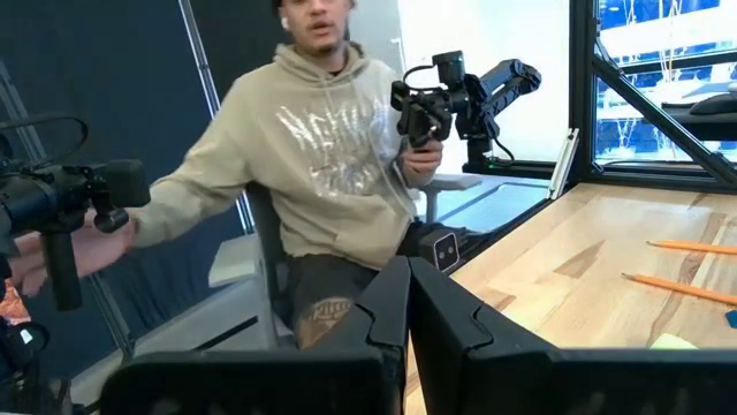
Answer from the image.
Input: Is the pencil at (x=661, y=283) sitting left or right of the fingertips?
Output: right
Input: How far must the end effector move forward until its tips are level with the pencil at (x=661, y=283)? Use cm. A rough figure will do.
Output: 25
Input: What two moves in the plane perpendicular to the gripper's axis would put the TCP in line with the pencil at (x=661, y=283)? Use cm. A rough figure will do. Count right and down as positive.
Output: 29, 16
